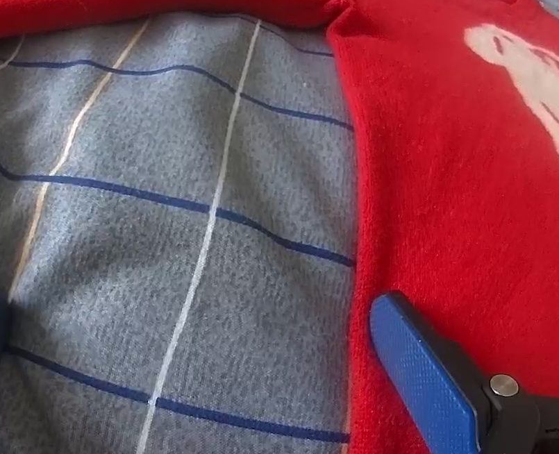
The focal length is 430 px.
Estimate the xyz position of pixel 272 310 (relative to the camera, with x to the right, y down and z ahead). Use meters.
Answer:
(-0.001, 0.021, 0.104)

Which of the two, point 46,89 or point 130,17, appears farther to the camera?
point 130,17

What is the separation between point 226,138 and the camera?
12.7cm

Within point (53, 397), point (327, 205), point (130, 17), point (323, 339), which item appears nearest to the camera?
point (53, 397)

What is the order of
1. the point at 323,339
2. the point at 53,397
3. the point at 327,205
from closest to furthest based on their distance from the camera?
the point at 53,397
the point at 323,339
the point at 327,205

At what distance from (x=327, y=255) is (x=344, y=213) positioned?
1.7 cm

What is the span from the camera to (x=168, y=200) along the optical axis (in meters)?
0.111

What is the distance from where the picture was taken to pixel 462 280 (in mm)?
119

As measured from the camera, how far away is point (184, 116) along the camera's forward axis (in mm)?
126

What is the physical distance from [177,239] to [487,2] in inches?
13.56

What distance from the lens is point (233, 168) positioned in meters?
0.122

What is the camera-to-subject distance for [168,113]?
4.92 inches

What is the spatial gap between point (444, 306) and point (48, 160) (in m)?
0.119

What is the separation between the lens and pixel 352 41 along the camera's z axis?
0.177m

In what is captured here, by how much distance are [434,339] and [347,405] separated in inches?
1.02

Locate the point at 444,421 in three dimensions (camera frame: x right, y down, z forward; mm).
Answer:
(36, 40, 78)

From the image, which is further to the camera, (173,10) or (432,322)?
(173,10)

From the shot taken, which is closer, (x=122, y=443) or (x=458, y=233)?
(x=122, y=443)

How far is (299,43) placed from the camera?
17.7 cm

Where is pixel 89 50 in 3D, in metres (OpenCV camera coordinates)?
(-0.068, -0.065, 0.136)

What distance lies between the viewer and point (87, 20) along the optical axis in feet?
0.460

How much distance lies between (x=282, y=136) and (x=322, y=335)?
6.5 centimetres

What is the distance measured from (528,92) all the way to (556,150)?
52 millimetres
